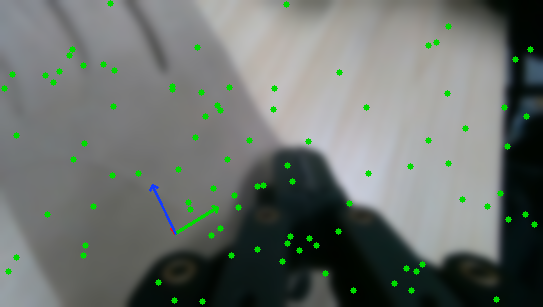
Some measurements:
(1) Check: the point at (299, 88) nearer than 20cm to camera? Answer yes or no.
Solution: yes
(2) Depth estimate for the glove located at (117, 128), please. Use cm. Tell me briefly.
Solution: The camera is 11.7cm from the glove located at (117, 128).
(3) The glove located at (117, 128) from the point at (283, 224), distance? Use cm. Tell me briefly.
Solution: 8.9cm
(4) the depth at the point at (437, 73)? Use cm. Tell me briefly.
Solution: I'd estimate 18.6cm.
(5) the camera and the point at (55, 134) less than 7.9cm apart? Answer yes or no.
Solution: no
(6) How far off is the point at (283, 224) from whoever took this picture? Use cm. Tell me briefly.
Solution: Looks like 6.9cm.
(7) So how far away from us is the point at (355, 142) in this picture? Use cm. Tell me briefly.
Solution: About 14.7cm from the camera.
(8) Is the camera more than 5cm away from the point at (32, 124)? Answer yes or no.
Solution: yes
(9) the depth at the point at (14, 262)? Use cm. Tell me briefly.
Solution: Around 9.2cm.
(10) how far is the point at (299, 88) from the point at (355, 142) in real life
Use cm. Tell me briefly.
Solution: I get 4.2cm.
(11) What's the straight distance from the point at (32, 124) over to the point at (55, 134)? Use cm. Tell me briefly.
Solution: ~0.9cm
